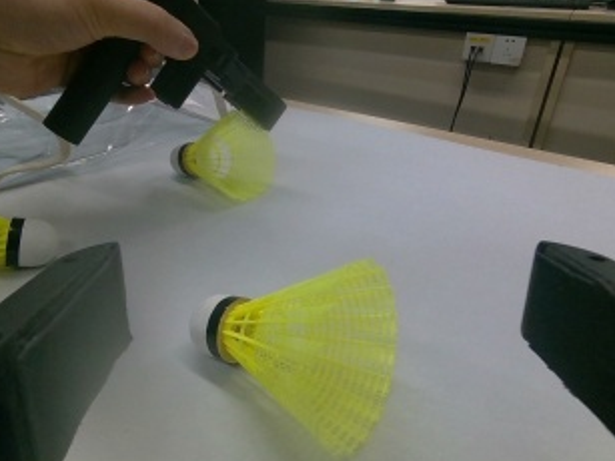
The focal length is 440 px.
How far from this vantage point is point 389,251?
264 millimetres

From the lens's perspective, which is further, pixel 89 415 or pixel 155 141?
pixel 155 141

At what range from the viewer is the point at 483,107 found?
147.0 centimetres

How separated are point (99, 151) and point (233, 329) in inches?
11.57

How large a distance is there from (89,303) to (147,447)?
0.343 feet

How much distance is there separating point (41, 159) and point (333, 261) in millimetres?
261

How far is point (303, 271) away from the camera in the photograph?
9.58 inches

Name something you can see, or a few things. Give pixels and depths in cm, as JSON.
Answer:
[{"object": "yellow shuttlecock", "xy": [227, 157], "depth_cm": 31.7}]

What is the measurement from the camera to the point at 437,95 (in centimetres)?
153.4

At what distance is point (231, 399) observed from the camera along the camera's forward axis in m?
0.168

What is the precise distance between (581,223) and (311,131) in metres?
0.257

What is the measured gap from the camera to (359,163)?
38.3cm

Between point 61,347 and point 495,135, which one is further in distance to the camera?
point 495,135

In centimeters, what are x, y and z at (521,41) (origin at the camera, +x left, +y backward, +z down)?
(-64.2, -133.2, -56.9)

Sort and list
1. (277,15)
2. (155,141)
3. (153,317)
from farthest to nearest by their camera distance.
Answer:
(277,15) → (155,141) → (153,317)

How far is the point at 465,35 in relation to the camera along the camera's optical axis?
4.618 ft

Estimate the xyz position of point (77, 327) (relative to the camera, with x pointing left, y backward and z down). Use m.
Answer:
(0.035, -0.065, 0.015)

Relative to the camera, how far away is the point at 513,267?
254mm
